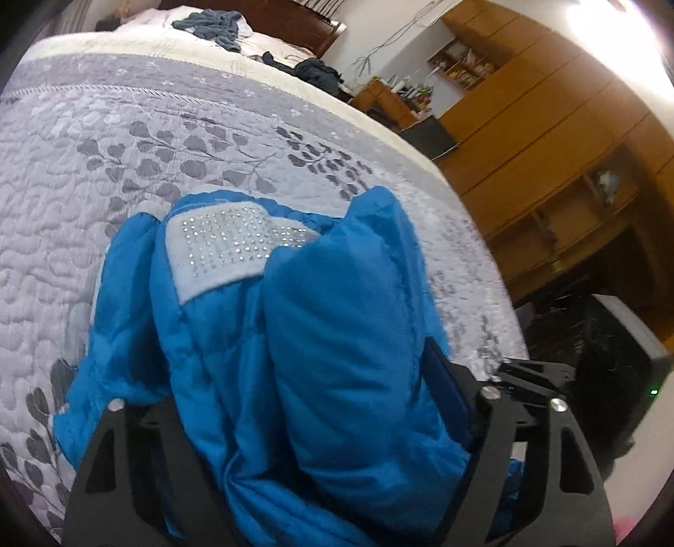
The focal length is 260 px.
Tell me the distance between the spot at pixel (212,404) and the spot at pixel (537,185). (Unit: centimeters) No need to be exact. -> 190 centimetres
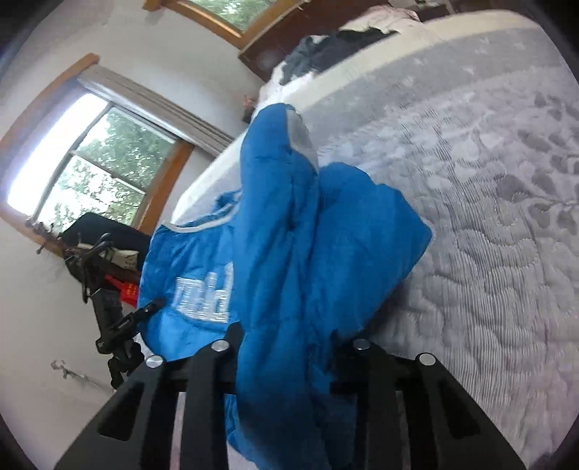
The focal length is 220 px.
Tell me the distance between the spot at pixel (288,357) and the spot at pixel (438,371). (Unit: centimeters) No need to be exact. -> 6 centimetres
